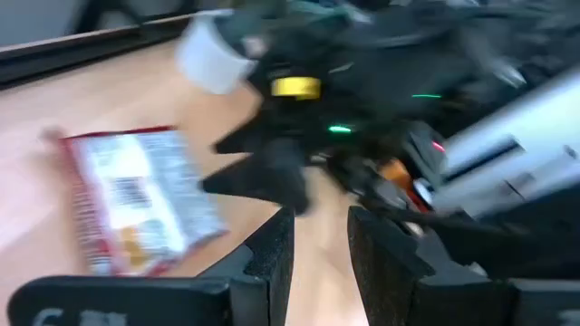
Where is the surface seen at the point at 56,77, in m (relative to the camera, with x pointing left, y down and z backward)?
(0.227, -0.085, -0.279)

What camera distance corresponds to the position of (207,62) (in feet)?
1.32

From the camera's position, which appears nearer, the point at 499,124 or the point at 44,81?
the point at 44,81

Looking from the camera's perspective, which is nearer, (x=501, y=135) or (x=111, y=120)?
(x=111, y=120)

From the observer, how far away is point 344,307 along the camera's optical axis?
414 mm

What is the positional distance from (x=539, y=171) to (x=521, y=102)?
683mm

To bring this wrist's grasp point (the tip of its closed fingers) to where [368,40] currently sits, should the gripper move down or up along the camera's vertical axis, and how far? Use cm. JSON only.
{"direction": "up", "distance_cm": 10.2}

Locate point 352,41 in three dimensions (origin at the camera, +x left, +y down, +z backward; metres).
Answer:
(-0.040, -0.084, -0.195)

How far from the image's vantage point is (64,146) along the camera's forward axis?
22.9 centimetres

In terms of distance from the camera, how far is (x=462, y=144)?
304.3 cm

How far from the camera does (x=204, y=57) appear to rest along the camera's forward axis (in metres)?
0.40

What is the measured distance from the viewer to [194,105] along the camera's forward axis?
40.4cm

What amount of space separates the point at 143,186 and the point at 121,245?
2.11 inches

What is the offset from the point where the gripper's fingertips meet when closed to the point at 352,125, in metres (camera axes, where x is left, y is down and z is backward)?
(-0.041, -0.054, -0.145)

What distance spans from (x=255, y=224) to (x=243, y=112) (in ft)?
0.66

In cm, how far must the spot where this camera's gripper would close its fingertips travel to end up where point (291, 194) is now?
10.8

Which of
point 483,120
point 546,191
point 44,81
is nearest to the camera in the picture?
point 44,81

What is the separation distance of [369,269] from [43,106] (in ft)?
1.01

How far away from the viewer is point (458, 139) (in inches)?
122.24

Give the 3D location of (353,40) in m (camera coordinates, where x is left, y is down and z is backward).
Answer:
(-0.041, -0.084, -0.195)

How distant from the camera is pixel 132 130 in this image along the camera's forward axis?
270 millimetres

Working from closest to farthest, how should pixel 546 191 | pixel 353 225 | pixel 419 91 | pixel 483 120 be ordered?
pixel 353 225, pixel 419 91, pixel 546 191, pixel 483 120

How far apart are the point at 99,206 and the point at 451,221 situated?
1.997ft

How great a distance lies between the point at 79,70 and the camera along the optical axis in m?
0.30

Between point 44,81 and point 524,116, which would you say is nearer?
point 44,81

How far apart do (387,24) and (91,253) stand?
265 mm

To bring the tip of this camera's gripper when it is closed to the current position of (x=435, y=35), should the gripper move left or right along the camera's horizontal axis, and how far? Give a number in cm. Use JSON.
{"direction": "right", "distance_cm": 8.1}
